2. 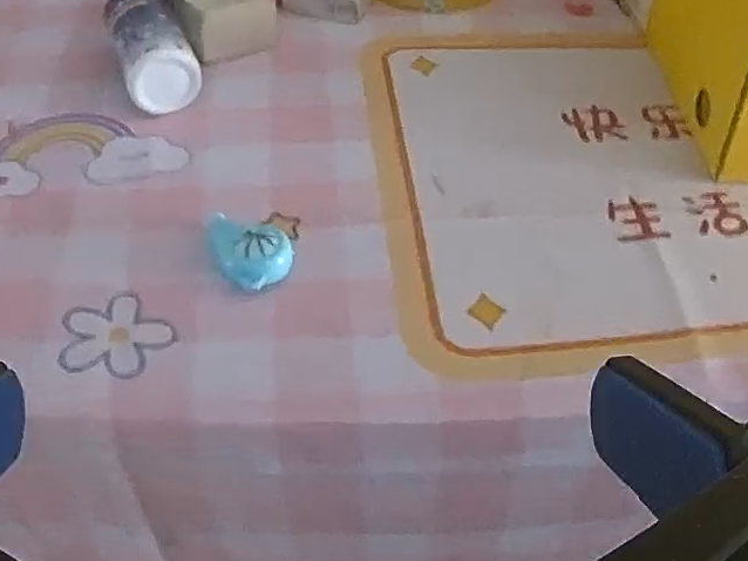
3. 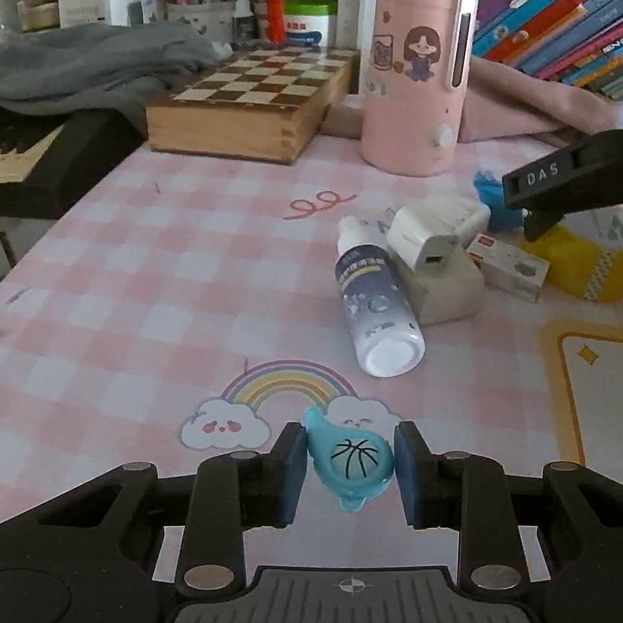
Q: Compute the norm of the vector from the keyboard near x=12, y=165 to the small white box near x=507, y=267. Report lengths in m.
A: 0.454m
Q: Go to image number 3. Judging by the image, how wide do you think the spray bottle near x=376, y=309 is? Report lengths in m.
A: 0.031m
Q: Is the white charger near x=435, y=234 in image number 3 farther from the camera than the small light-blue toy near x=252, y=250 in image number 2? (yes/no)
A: No
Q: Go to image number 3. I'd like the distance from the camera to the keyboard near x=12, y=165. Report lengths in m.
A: 0.378m
